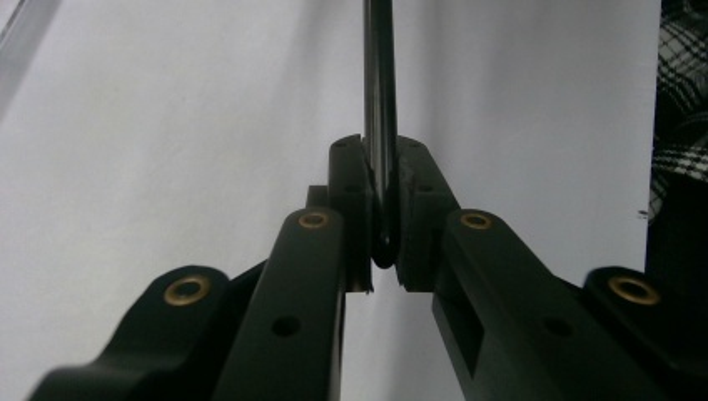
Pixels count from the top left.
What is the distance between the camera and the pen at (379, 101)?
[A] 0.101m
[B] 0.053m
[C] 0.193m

[A] 0.101m

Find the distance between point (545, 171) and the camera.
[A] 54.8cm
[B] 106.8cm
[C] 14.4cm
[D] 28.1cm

[C] 14.4cm

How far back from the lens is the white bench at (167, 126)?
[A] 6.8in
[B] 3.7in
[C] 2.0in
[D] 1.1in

[A] 6.8in

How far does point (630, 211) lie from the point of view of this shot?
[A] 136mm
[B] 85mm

[A] 136mm

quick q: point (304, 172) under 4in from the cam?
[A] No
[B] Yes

[A] No

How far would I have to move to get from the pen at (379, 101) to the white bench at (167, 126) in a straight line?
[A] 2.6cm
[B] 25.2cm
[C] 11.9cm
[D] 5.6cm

[C] 11.9cm

